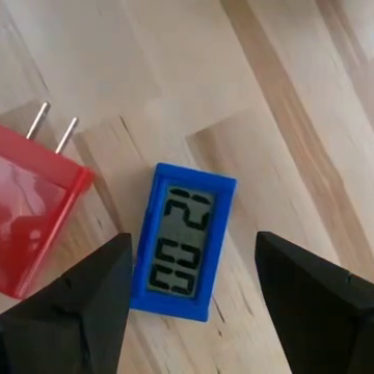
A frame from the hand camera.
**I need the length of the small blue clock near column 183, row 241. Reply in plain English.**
Physically, the small blue clock near column 183, row 241 is about 2.3 inches in length.

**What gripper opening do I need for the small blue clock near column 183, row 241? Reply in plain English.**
To grasp the small blue clock near column 183, row 241, the gripper must open about 1.2 inches.

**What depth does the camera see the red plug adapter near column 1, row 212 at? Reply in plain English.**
The camera is separated from the red plug adapter near column 1, row 212 by 4.5 inches.

